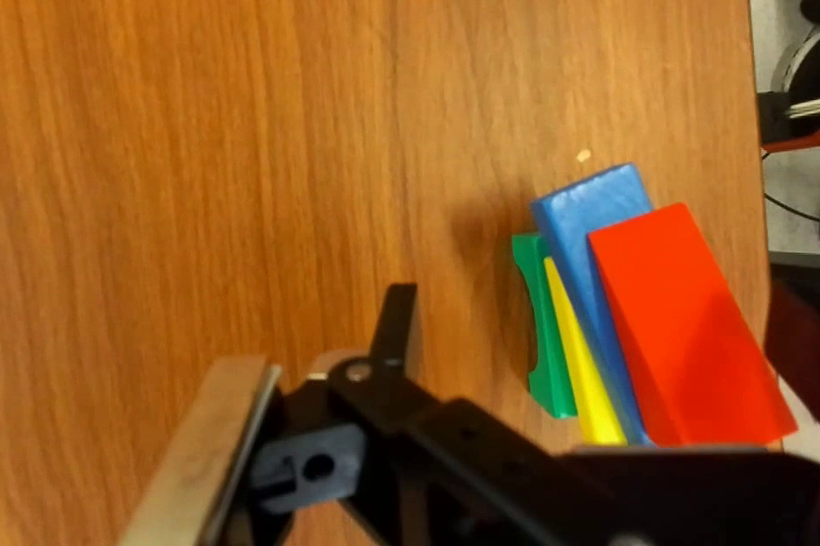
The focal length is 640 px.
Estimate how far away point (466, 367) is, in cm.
23.6
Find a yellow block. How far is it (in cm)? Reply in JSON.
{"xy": [587, 382], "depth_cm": 19.8}
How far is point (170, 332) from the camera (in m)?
0.216
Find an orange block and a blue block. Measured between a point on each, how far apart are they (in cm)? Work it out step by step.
Orange block: pixel (703, 378), depth ≈ 16.6 cm
Blue block: pixel (602, 201), depth ≈ 18.4 cm
Gap in the image plane ≈ 5.2 cm
Depth gap = 18.4 - 16.6 = 1.8 cm
Distance = sqrt(gap in the image plane^2 + depth gap^2) = sqrt(5.2^2 + 1.8^2) = 5.5 cm
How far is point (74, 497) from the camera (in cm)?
21.0
